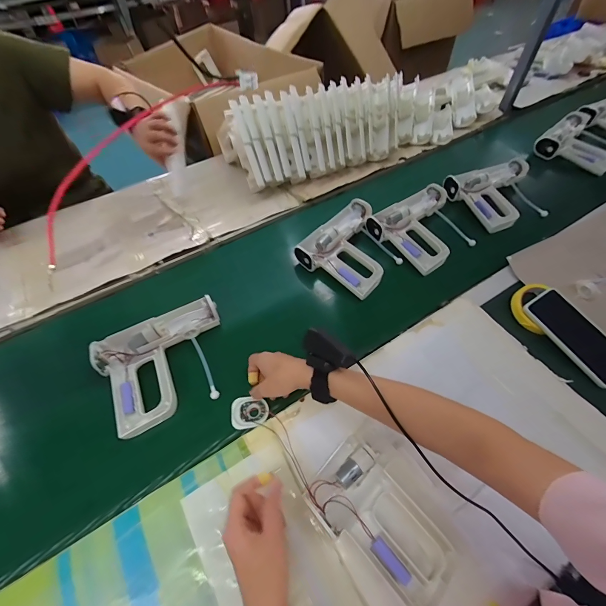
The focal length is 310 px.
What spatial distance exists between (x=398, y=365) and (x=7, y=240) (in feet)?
3.077

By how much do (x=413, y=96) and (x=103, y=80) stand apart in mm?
884

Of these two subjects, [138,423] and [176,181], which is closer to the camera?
[138,423]

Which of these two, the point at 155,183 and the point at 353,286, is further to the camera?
the point at 155,183

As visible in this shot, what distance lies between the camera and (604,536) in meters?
0.221

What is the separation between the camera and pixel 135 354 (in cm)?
56.3

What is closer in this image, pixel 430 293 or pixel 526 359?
pixel 526 359

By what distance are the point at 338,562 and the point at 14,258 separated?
892 mm

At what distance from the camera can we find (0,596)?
38.5cm

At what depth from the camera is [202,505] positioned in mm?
421

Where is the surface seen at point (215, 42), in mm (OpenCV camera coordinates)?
(-400, -1189, 1438)

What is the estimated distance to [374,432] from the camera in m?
0.450

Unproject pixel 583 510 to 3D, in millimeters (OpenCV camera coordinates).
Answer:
(211, 156, 237)

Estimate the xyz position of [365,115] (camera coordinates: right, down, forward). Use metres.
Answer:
(0.175, -0.523, 0.878)

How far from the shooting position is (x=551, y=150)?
91.0cm

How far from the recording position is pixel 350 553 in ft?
1.295

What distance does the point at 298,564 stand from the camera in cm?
38.4

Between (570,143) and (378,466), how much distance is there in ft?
3.618

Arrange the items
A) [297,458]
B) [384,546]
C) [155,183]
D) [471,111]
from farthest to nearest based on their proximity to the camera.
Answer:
[471,111] → [155,183] → [297,458] → [384,546]

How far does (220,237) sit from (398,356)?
18.72 inches

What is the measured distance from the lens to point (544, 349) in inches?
20.83

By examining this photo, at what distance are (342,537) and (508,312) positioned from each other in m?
0.463

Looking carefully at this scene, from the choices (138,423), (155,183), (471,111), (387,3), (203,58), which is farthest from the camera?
(387,3)
